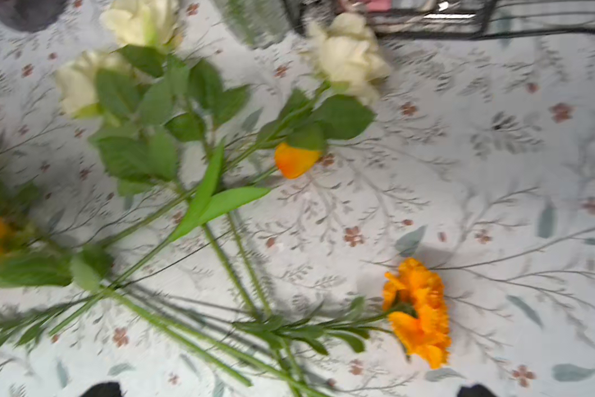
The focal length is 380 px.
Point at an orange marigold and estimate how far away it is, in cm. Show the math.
Pixel: (415, 290)
Endpoints: (389, 318), (447, 310)
Apparent span = √((447 - 389)² + (318 - 310)²) = 59 px
Real span ≈ 4.2 cm
Distance = focal length × real span / apparent span = 380 × 4.2 / 59 = 27.1 cm
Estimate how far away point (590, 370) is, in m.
0.285
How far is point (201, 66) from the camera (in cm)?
42.4
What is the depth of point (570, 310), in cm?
29.7
